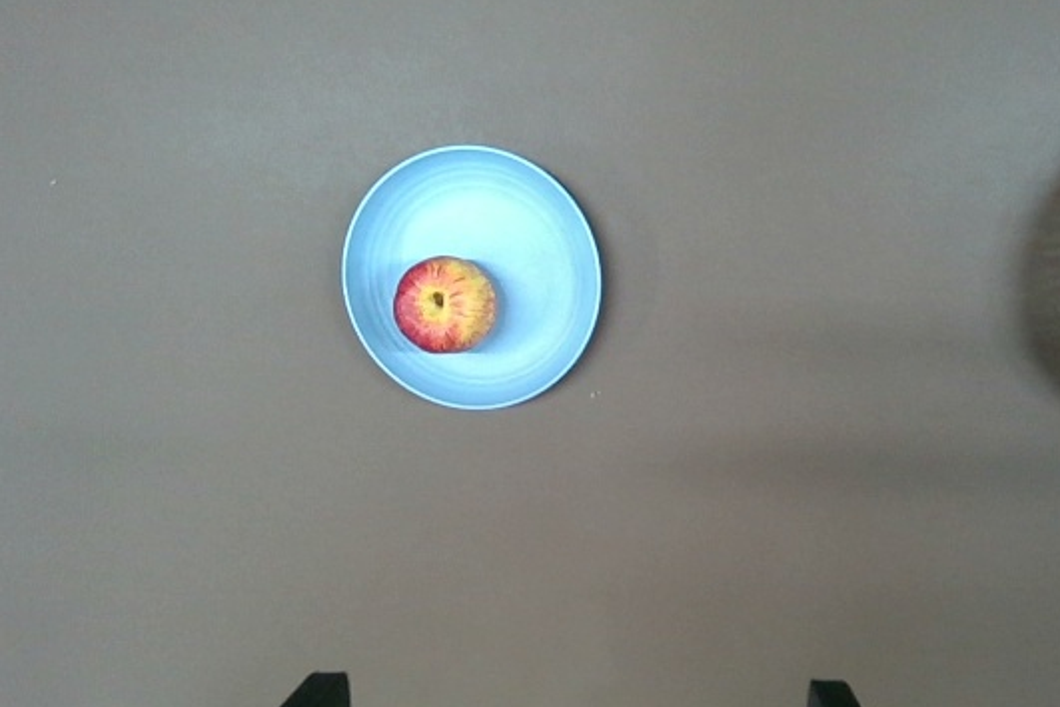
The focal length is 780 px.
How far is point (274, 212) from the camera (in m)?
0.603
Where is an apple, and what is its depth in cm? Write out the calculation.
Pixel: (448, 302)
Endpoints: (394, 304), (496, 304)
Size in the image = 496 − 394 = 102 px
Real size ≈ 7.3 cm
Depth = focal length × real size ÷ size in the image = 780 × 7.3 ÷ 102 = 55.8 cm
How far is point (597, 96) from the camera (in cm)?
57.6
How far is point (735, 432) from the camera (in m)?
0.640
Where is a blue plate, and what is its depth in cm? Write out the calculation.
Pixel: (478, 204)
Endpoints: (471, 146), (471, 408)
Size in the image = 408 − 146 = 262 px
Real size ≈ 19.8 cm
Depth = focal length × real size ÷ size in the image = 780 × 19.8 ÷ 262 = 58.9 cm
